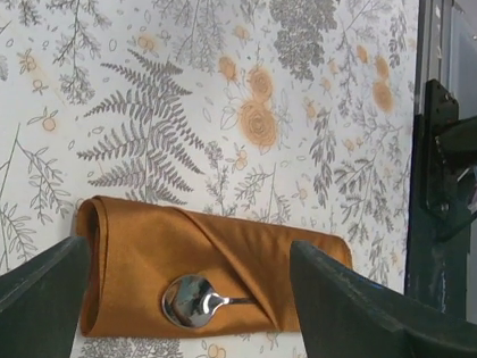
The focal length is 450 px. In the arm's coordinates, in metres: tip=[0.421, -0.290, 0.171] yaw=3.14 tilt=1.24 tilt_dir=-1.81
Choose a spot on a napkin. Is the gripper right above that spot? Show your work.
Napkin: pixel (145, 244)
Where the gripper would land: (51, 282)
Gap right in the picture ≈ 0.049 m
Gap up in the picture ≈ 0.024 m
Picture right, in the arm's axes = (cos(yaw), sin(yaw)) = (cos(3.14), sin(3.14)) = (-1.000, 0.002)
Picture up, in the arm's axes = (-sin(yaw), cos(yaw)) = (-0.002, -1.000)
Move = gap right * picture right + gap up * picture up = 0.049 * (-1.000, 0.002) + 0.024 * (-0.002, -1.000) = (-0.049, -0.024) m
Target = tip + move = (0.421, -0.290) + (-0.049, -0.024) = (0.372, -0.314) m
Distance to move = sqrt((-0.049)^2 + (-0.024)^2) = 0.055 m
Lined up (within 0.02 m)? 0.055 >= 0.02, so no
